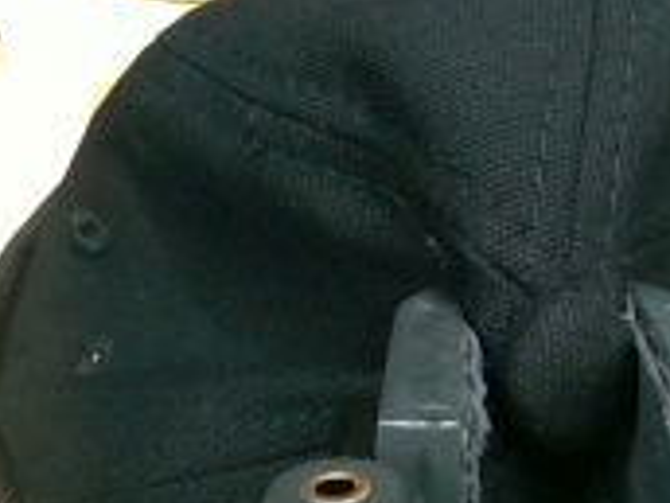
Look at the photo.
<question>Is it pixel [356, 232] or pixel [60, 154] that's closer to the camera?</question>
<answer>Pixel [356, 232].</answer>
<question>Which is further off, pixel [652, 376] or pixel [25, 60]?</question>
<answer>Pixel [25, 60].</answer>
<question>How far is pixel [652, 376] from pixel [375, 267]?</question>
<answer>1.7 inches.</answer>
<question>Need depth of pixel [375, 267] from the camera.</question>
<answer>4.6 inches.</answer>
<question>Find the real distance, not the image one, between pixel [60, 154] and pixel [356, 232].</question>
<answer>15.4 inches.</answer>
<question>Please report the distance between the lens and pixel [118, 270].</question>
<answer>5.8 inches.</answer>
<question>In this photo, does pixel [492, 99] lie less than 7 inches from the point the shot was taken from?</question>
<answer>Yes.</answer>
